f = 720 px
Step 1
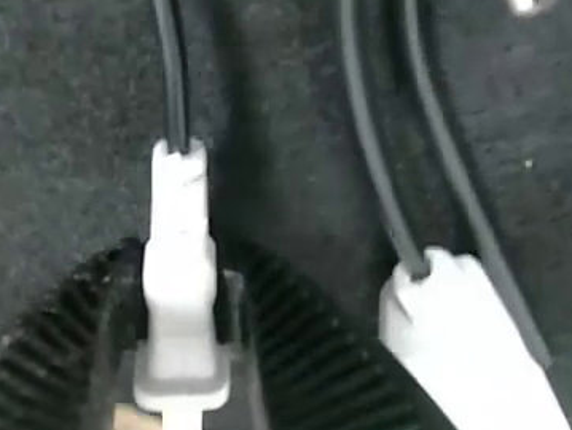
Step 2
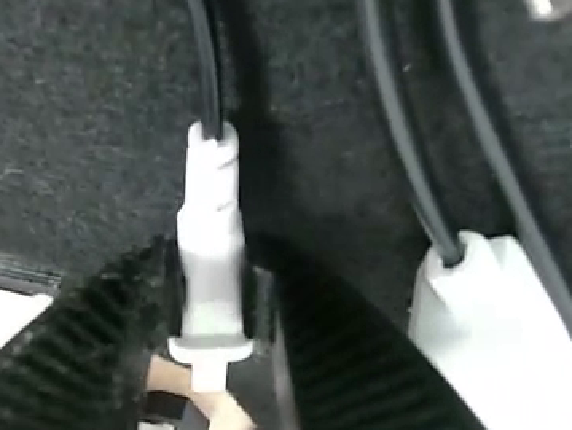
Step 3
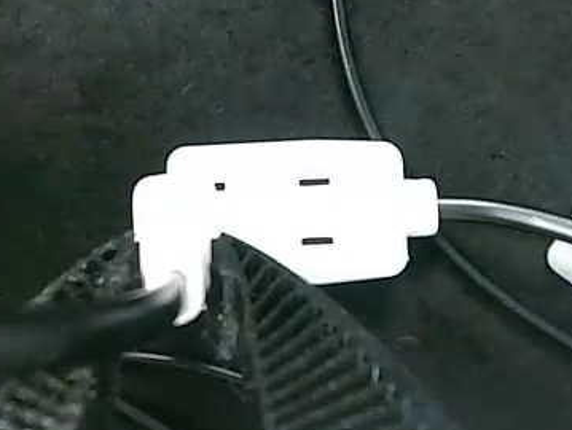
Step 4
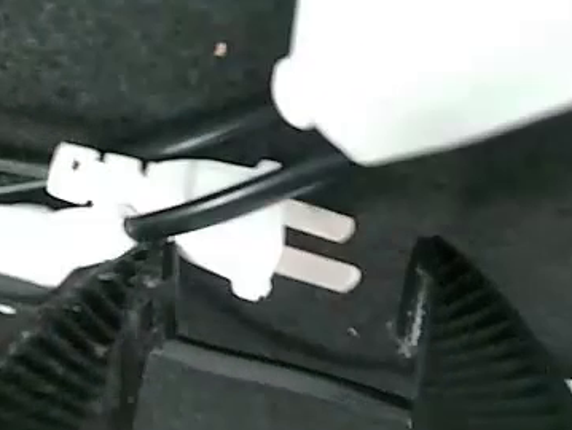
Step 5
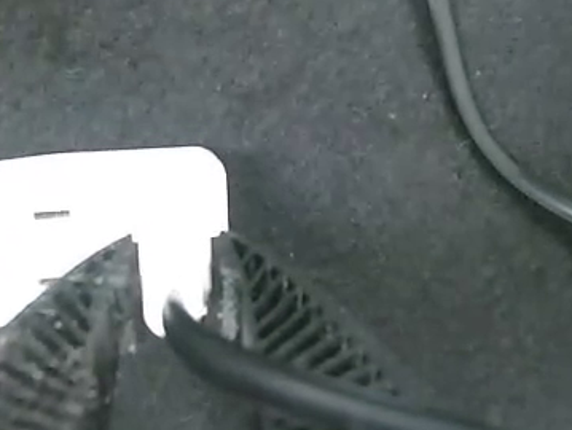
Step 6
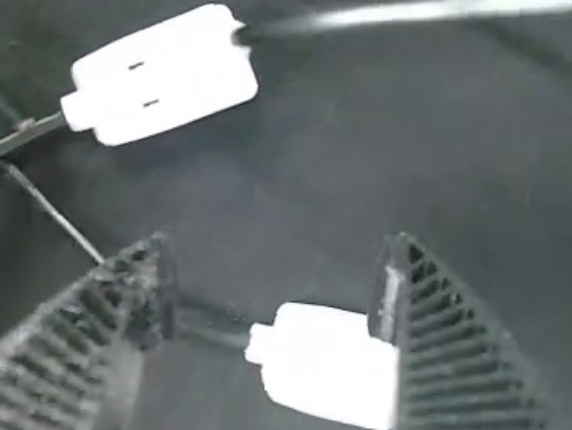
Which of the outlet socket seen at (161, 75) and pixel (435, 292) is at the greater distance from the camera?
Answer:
outlet socket seen at (161, 75)
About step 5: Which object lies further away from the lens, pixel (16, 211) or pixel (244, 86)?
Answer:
pixel (244, 86)
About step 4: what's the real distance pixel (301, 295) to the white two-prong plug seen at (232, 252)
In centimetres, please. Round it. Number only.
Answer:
3
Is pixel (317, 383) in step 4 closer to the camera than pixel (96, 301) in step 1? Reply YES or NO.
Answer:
NO.
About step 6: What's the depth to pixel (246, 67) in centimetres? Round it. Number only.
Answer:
21
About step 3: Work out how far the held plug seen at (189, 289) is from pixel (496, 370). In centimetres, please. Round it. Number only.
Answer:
8
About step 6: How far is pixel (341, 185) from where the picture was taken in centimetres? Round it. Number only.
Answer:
24
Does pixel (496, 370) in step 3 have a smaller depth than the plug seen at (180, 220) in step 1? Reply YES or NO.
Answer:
NO.
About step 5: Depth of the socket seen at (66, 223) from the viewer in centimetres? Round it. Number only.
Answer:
12
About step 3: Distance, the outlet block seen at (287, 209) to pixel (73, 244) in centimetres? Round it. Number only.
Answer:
6
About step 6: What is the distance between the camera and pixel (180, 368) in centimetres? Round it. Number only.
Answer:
24
